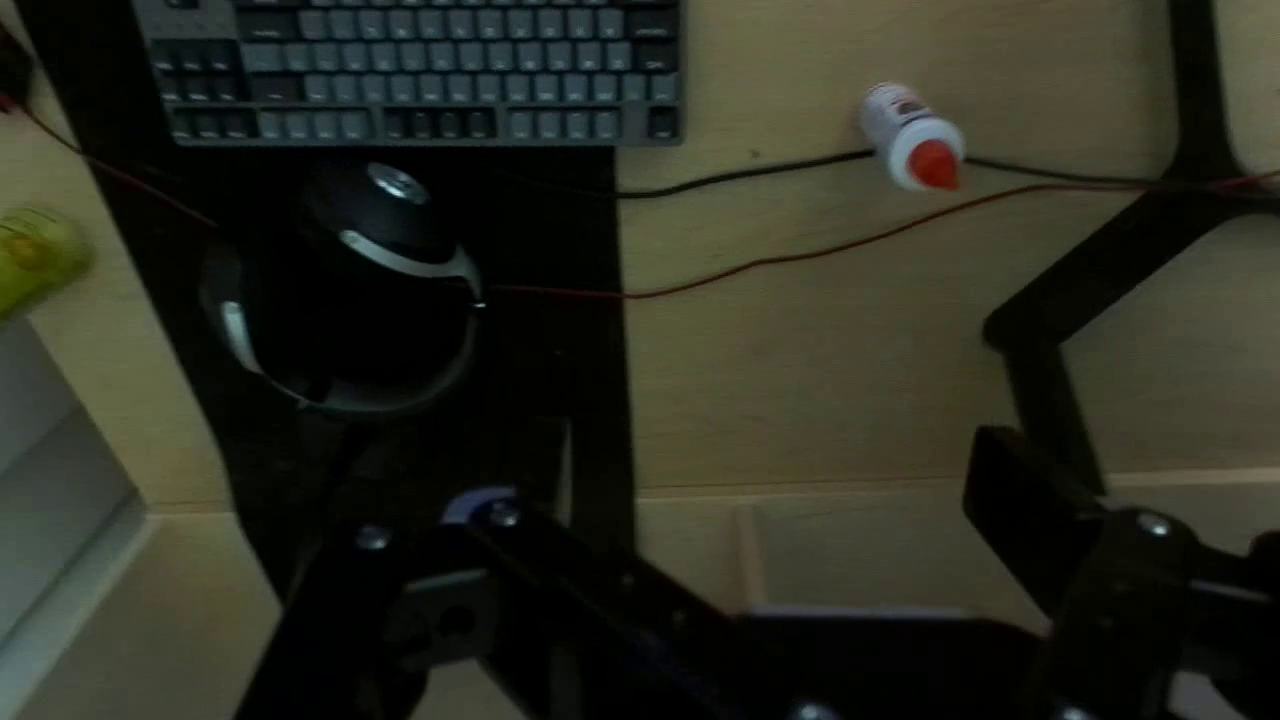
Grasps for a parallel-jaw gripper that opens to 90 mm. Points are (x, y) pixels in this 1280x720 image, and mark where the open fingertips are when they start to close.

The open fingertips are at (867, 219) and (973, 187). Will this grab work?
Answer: No

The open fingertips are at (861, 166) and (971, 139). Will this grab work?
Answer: Yes

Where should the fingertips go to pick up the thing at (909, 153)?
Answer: [[864, 146], [965, 143]]

